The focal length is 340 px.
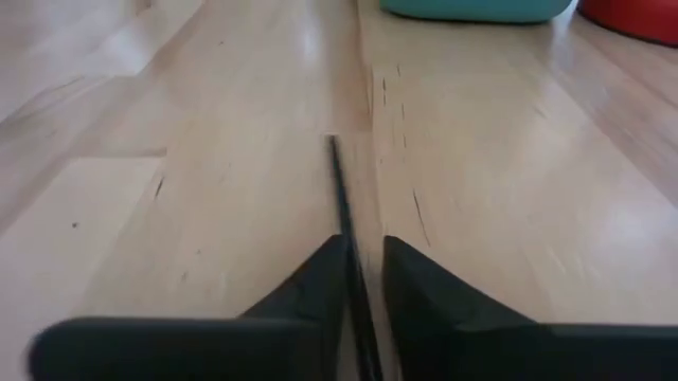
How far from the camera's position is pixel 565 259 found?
0.351ft

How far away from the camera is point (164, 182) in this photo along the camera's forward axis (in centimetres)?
12.7

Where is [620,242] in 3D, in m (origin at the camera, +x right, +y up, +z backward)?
(0.094, -0.017, -0.112)

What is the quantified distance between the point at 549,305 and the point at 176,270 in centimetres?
10.8

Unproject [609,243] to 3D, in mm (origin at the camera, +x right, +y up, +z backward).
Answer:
(90, -17, -112)

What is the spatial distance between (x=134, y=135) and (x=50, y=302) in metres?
0.08

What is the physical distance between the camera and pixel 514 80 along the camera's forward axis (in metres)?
0.19

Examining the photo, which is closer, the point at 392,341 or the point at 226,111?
the point at 392,341

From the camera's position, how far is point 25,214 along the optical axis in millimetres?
115

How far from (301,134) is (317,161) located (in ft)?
0.07

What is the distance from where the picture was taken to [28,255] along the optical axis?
0.10 metres

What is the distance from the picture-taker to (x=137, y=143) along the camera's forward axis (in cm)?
14.3

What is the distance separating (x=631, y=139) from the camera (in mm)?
153

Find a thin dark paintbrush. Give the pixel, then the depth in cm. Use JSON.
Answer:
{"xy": [341, 201], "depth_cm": 12.2}

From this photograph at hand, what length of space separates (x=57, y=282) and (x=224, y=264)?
0.05 metres

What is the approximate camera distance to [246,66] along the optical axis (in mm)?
197

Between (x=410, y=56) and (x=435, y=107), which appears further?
(x=410, y=56)

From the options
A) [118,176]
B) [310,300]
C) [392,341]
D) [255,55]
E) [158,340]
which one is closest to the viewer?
[158,340]
